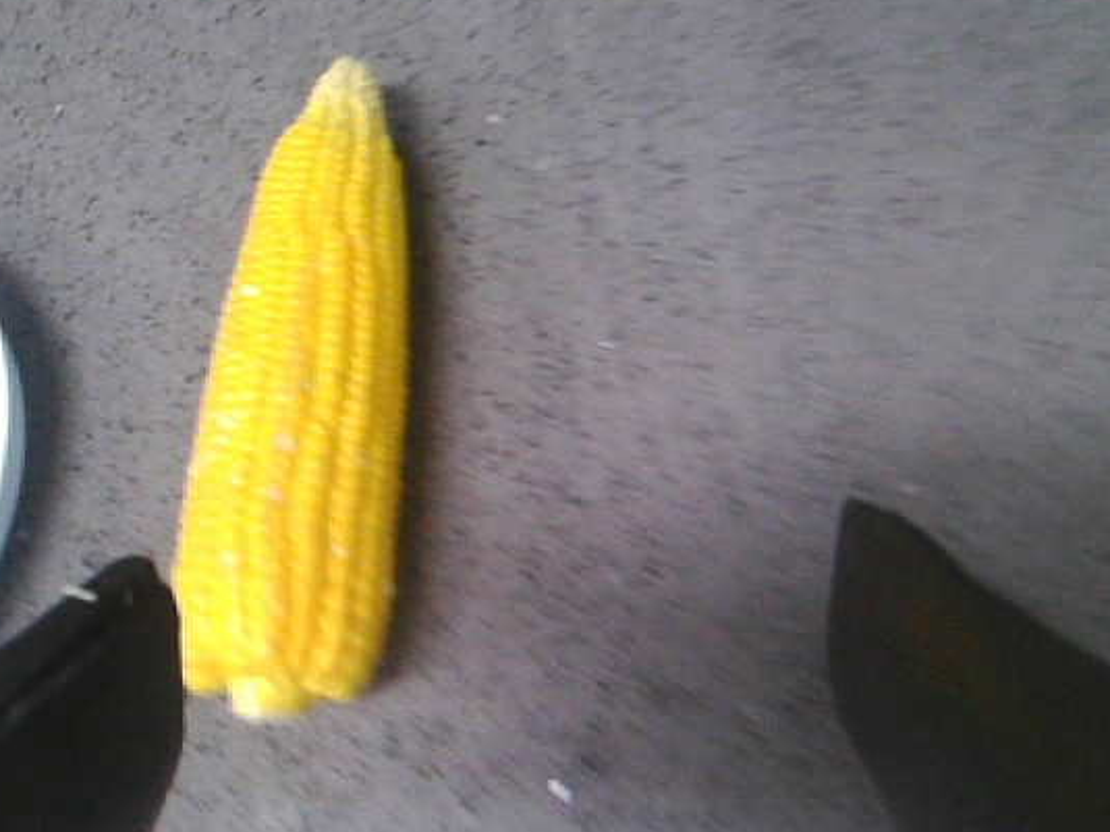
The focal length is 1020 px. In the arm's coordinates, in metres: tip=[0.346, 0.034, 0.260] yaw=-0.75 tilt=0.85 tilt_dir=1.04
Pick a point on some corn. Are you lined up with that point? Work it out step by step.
Corn: at (293, 490)
Spot straight below the gripper: (666, 746)
Error right in the image ≈ -0.075 m
Error up in the image ≈ 0.053 m
Image right, in the arm's axes = (cos(yaw), sin(yaw)) = (cos(-0.75), sin(-0.75)) = (0.732, -0.682)
Image up, in the arm's axes = (-sin(yaw), cos(yaw)) = (0.682, 0.732)
Move = error right × image right + error up × image up = -0.075 × (0.732, -0.682) + 0.053 × (0.682, 0.732) = (-0.019, 0.090) m
New position = tip + move = (0.346, 0.034) + (-0.019, 0.090) = (0.327, 0.124) m
Length of the move = √((-0.019)² + 0.090²) = 0.092 m
Lined up (within 0.02 m)? 0.092 ≥ 0.02, so no
